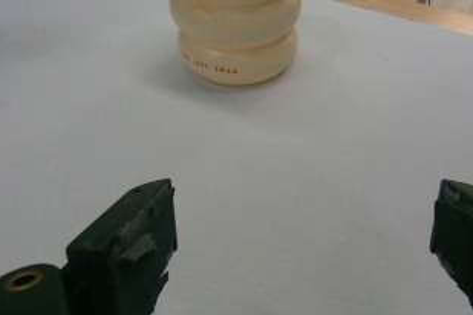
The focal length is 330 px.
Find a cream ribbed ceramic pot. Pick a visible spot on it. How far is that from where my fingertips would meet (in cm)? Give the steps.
Where the fingertips would meet: pixel (298, 202), depth ≈ 11.2 cm
Cream ribbed ceramic pot: pixel (238, 37), depth ≈ 23.6 cm
Ahead = object depth - fingertip depth = 23.6 - 11.2 = 12.4 cm
Right of the fingertips ≈ -3.3 cm
Down from the fingertips ≈ -11.0 cm
Distance = sqrt(ahead^2 + right^2 + down^2) = sqrt(12.4^2 + (-3.3)^2 + (-11.0)^2) = 16.9 cm
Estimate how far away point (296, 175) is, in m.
0.219
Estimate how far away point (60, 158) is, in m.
0.227
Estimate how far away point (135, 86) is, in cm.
27.6
